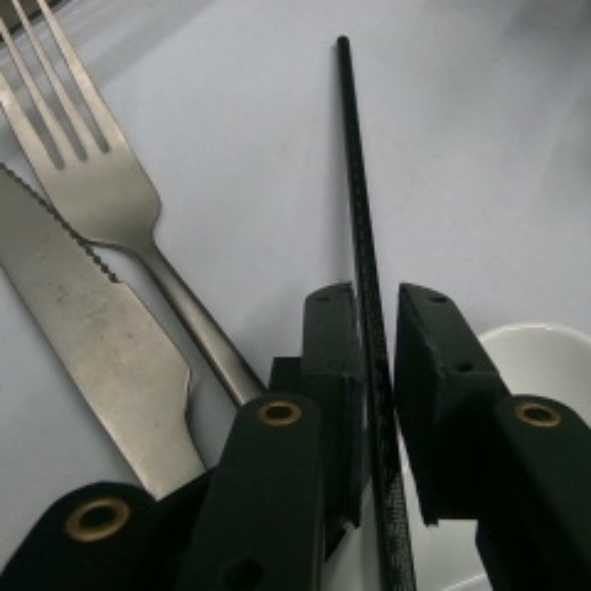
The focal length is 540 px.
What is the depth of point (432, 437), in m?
0.076
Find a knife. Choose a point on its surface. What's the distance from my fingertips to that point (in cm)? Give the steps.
Where the fingertips would meet: at (373, 330), depth ~ 11.4 cm
Knife: at (70, 301), depth ~ 11.6 cm
Forward = object depth - fingertip depth = 11.6 - 11.4 = 0.2 cm
Right of the fingertips ~ -6.6 cm
Down from the fingertips ~ -0.6 cm
Distance = sqrt(forward**2 + right**2 + down**2) = sqrt(0.2**2 + (-6.6)**2 + (-0.6)**2) = 6.6 cm
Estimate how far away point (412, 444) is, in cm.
8.3
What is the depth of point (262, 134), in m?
0.154
